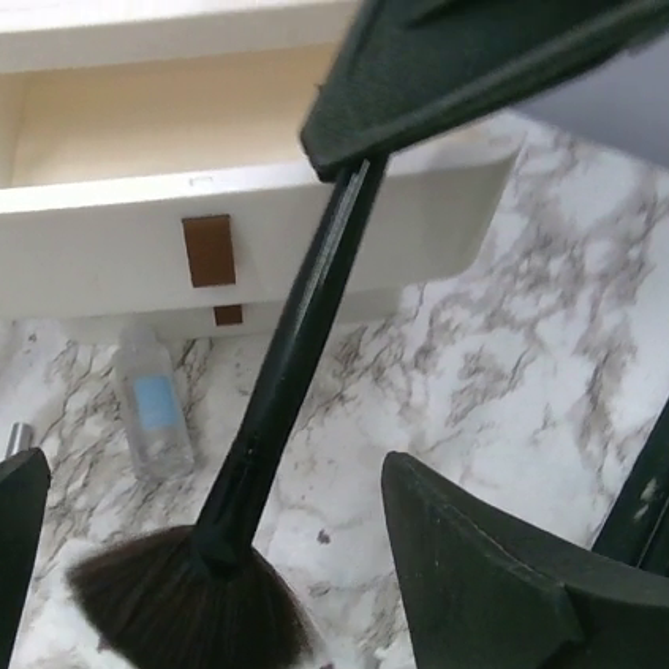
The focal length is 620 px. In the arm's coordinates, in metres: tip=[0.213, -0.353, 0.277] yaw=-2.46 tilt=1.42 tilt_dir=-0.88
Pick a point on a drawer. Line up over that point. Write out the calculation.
Drawer: pixel (95, 220)
Going straight down, the gripper lands at: (222, 496)
Offset right in the picture ≈ -0.056 m
Offset up in the picture ≈ 0.131 m
Picture right, in the arm's axes = (cos(yaw), sin(yaw)) = (cos(-2.46), sin(-2.46)) = (-0.777, -0.630)
Picture up, in the arm's axes = (-sin(yaw), cos(yaw)) = (0.630, -0.777)
Move = offset right * picture right + offset up * picture up = -0.056 * (-0.777, -0.630) + 0.131 * (0.630, -0.777) = (0.126, -0.067) m
Target = tip + move = (0.213, -0.353) + (0.126, -0.067) = (0.339, -0.420) m
Distance to move = sqrt(0.126^2 + (-0.067)^2) = 0.143 m
Lined up before the move (within 0.02 m)? 0.143 >= 0.02, so no
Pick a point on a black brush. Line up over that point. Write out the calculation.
Black brush: pixel (185, 601)
Going straight down, the gripper lands at: (222, 496)
Offset right in the picture ≈ -0.012 m
Offset up in the picture ≈ -0.024 m
Picture right, in the arm's axes = (cos(yaw), sin(yaw)) = (cos(-2.46), sin(-2.46)) = (-0.777, -0.630)
Picture up, in the arm's axes = (-sin(yaw), cos(yaw)) = (0.630, -0.777)
Move = offset right * picture right + offset up * picture up = -0.012 * (-0.777, -0.630) + (-0.024) * (0.630, -0.777) = (-0.006, 0.026) m
Target = tip + move = (0.213, -0.353) + (-0.006, 0.026) = (0.207, -0.327) m
Distance to move = sqrt((-0.006)^2 + 0.026^2) = 0.027 m
Lined up before the move (within 0.02 m)? 0.027 >= 0.02, so no
